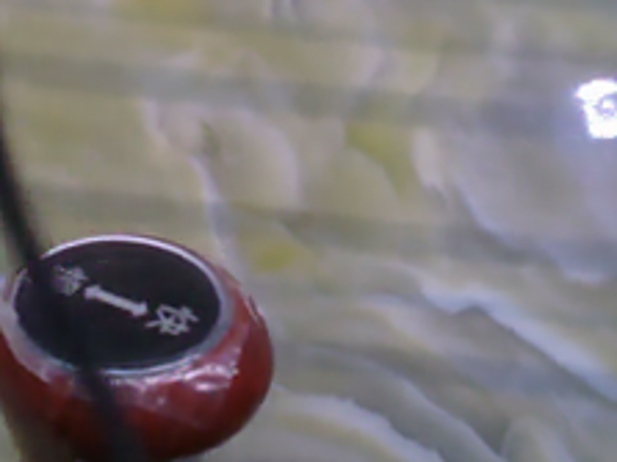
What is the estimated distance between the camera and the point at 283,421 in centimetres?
39.9

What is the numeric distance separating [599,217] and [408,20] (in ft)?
0.282

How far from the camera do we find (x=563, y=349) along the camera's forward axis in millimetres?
411

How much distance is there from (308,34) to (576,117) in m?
0.087

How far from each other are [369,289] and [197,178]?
64 mm

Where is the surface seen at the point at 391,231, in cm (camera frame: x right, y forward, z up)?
(2.6, 40.0, 0.0)

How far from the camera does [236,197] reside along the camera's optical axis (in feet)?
1.285

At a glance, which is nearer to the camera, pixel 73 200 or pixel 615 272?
pixel 73 200

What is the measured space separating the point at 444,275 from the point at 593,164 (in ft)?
0.188

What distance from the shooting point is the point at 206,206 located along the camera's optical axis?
0.391 m

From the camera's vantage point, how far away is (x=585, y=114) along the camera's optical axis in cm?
40.6

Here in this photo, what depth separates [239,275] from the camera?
39.4 cm

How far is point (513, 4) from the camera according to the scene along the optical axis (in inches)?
15.74

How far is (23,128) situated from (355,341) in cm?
12.4

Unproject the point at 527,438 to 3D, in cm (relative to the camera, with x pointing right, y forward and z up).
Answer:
(6.8, 41.1, -6.6)

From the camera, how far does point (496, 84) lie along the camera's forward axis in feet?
1.316

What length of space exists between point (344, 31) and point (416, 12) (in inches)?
0.90

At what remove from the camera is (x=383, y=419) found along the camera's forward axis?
1.325ft

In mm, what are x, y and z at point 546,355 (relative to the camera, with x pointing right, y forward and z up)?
(74, 410, -39)
